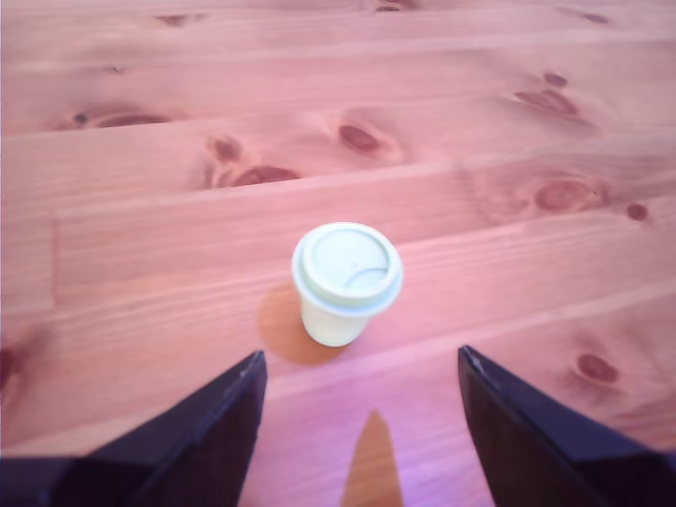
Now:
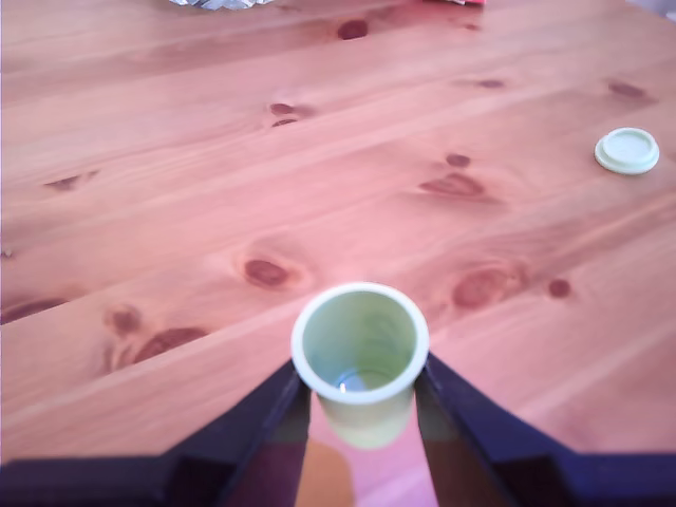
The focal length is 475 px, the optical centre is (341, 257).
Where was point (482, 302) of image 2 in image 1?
[562, 208]
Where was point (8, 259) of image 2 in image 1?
[118, 73]
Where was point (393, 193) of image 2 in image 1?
[488, 96]
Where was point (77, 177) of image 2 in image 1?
[185, 17]
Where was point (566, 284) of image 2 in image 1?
[644, 210]
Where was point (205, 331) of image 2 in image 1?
[298, 175]
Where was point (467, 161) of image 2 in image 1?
[564, 82]
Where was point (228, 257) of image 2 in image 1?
[324, 117]
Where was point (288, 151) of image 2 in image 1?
[389, 36]
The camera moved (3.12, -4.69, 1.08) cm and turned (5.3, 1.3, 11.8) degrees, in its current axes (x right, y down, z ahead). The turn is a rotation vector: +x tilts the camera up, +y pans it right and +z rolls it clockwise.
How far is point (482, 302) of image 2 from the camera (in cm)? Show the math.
Same point in image 1: (562, 208)
Lens distortion: small
Corrected for the turn = (562, 208) rotated by (-5.3, -1.3, -11.8) degrees = (537, 210)
Shift in y = 210 - 302 = -92 px
Pixels from centre = 210 - 257 = -47 px
Depth = (focal length * move down - pixels from centre * move ahead) / shift = (475 * (-4.69) - (-47) * 1.08) / (-92) = (-2227.75 - (-50.76)) / (-92) = -2176.99 / (-92) = 23.7 cm
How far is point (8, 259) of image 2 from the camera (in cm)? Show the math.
Same point in image 1: (118, 73)
Lens distortion: small
Corrected for the turn = (118, 73) rotated by (-5.3, -1.3, -11.8) degrees = (83, 169)
Shift in y = 169 - 259 = -90 px
Pixels from centre = 169 - 257 = -88 px
Depth = (focal length * move down - pixels from centre * move ahead) / shift = (475 * (-4.69) - (-88) * 1.08) / (-90) = (-2227.75 - (-95.04)) / (-90) = -2132.71 / (-90) = 23.7 cm
